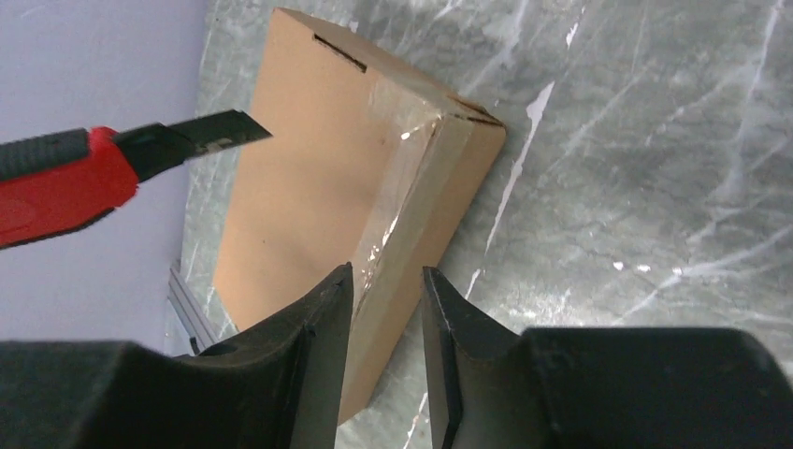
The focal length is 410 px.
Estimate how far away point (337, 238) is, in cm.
24.7
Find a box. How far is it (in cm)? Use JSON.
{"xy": [356, 186], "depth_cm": 23.1}
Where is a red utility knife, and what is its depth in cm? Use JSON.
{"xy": [73, 172], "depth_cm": 12.6}
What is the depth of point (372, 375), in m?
0.31
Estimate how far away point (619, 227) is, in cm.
19.4
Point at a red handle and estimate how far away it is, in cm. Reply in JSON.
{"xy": [59, 198], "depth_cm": 12.7}
